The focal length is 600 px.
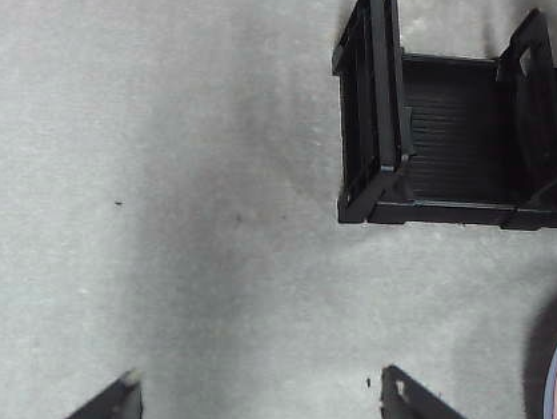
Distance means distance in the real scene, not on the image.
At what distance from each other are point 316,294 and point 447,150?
0.135 metres

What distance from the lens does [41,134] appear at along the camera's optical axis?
37.4 centimetres

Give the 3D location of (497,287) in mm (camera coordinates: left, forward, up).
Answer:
(-139, 387, -50)

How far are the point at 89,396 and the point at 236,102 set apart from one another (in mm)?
205

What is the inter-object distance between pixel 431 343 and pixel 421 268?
4.7 centimetres

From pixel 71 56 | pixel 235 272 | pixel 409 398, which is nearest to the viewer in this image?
pixel 409 398

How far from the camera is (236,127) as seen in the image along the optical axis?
0.398m

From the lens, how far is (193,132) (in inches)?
15.40

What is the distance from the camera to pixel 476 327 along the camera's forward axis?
375 mm

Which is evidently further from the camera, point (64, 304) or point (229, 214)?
point (229, 214)

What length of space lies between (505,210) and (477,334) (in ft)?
0.261

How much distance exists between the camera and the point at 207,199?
376 mm

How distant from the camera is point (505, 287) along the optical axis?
38.8 cm

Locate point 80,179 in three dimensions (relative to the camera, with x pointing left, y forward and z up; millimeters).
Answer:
(121, 368, 18)

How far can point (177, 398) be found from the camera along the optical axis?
0.331 meters

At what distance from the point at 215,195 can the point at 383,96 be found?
0.391 feet

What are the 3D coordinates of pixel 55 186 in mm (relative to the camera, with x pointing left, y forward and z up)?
(135, 364, 14)

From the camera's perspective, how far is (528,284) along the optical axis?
39.1cm

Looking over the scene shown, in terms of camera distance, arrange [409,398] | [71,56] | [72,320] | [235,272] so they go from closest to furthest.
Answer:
1. [409,398]
2. [72,320]
3. [235,272]
4. [71,56]

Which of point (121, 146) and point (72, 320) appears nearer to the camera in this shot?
point (72, 320)

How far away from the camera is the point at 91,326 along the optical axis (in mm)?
337

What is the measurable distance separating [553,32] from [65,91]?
356mm
